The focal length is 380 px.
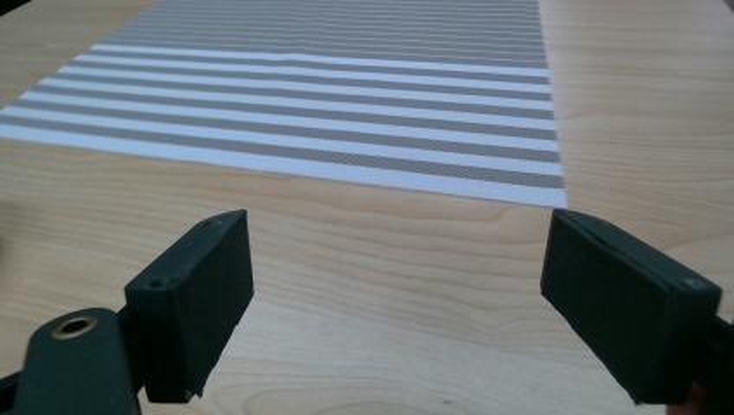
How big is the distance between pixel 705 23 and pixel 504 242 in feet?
1.043

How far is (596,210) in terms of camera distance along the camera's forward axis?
0.210 meters

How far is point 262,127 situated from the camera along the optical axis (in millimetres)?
281

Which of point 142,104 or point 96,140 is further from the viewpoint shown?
point 142,104

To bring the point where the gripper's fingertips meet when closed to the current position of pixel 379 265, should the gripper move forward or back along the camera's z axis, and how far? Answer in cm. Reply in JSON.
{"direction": "forward", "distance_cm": 8.4}

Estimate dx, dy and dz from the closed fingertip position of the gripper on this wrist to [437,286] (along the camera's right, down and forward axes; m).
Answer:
(0.026, 0.033, 0.074)

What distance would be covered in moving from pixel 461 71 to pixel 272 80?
16.0cm

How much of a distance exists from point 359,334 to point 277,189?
109 millimetres

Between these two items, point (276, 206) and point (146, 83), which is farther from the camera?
point (146, 83)

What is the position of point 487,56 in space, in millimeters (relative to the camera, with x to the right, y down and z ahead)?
(105, -131, 325)

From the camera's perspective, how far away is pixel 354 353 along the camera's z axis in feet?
0.551

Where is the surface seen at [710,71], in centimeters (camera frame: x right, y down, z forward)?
(26.2, -10.3, 28.5)

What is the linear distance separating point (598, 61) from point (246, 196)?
296 mm

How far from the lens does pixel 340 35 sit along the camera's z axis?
369mm

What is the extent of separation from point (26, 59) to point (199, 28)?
0.175 metres

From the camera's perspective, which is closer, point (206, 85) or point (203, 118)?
point (203, 118)

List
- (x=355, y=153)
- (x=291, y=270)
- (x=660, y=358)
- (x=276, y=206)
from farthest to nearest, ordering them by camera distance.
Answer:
(x=355, y=153)
(x=276, y=206)
(x=291, y=270)
(x=660, y=358)

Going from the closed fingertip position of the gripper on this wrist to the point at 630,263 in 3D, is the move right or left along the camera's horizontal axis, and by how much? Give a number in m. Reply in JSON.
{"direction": "right", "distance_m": 0.040}

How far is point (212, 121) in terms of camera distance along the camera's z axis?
0.290m

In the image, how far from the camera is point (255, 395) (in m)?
0.160

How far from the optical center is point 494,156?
24.3cm

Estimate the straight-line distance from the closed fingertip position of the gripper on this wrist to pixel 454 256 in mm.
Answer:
94

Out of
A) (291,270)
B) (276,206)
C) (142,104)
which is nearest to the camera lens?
(291,270)

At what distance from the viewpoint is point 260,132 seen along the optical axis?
0.277 metres

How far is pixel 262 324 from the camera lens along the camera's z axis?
180 mm

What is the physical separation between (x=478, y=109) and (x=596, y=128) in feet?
0.259

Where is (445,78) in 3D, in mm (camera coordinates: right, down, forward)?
(65, -105, 306)
